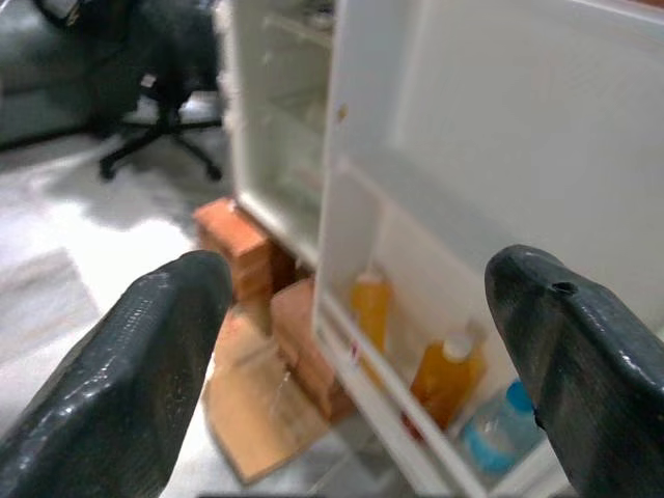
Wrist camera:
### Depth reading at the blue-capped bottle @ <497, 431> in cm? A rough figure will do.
Looking through the camera, the blue-capped bottle @ <497, 431> is about 42 cm away.

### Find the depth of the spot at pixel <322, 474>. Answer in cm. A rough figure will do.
From the lens, the spot at pixel <322, 474> is about 80 cm away.

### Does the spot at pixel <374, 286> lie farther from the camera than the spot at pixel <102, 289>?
no

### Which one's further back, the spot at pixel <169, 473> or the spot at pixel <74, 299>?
Comparing the spot at pixel <74, 299> and the spot at pixel <169, 473>, the more distant object is the spot at pixel <74, 299>.

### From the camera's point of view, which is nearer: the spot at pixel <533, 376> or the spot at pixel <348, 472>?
In the comparison between the spot at pixel <533, 376> and the spot at pixel <348, 472>, the closer to the camera is the spot at pixel <533, 376>.

